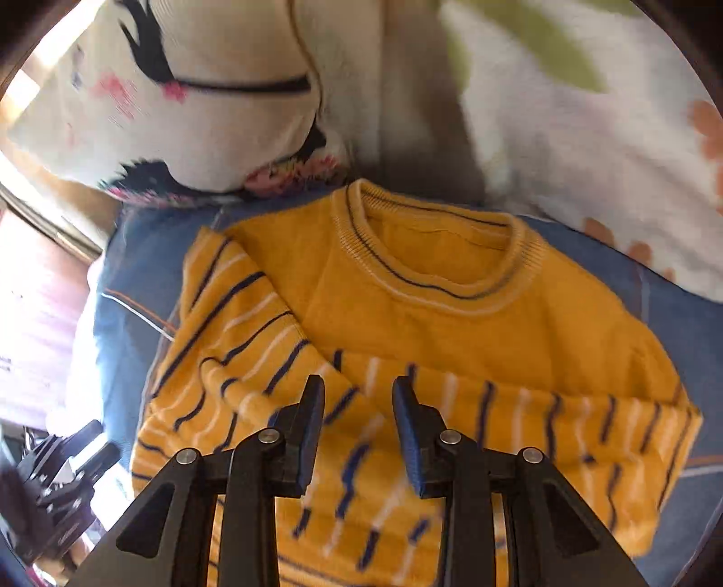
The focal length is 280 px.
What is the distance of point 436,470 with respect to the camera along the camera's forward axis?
69 millimetres

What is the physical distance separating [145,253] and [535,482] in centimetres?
42.4

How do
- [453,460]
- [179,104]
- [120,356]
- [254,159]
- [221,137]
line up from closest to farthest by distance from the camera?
[453,460] → [179,104] → [221,137] → [254,159] → [120,356]

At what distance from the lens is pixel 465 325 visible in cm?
14.3

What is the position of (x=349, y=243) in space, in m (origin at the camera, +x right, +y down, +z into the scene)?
(-0.005, -0.045, 0.183)

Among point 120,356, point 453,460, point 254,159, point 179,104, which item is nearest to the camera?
point 453,460

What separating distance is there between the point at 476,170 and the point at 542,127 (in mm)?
85

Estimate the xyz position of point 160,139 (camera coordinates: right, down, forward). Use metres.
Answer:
(-0.147, -0.128, 0.139)

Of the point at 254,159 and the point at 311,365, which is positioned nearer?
the point at 311,365

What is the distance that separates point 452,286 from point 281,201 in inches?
6.88

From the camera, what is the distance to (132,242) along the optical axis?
310 mm

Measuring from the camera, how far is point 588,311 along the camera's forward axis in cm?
11.8

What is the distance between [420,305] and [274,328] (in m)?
0.086

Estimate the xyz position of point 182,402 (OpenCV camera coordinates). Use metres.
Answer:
(-0.117, 0.061, 0.153)

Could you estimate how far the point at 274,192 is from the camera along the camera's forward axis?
24.8cm

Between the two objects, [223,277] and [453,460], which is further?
[223,277]

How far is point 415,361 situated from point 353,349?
0.034 m

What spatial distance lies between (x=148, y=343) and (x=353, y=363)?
242 millimetres

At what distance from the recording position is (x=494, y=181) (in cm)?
18.4

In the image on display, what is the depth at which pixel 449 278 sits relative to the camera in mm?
161

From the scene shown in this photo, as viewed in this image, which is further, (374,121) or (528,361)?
(374,121)

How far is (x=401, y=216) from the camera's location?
18.1 centimetres

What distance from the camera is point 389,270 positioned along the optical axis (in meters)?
0.166
